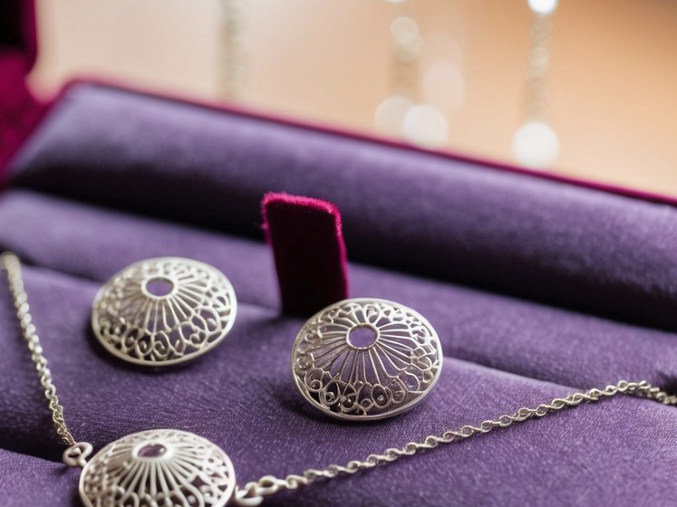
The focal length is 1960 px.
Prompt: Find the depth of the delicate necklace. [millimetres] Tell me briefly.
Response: Somewhere near 229 millimeters.

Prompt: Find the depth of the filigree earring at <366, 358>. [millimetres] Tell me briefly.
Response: Somewhere near 238 millimeters.

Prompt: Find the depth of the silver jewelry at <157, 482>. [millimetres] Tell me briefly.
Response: Somewhere near 226 millimeters.

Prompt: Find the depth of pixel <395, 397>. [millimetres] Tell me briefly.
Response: Somewhere near 237 millimeters.

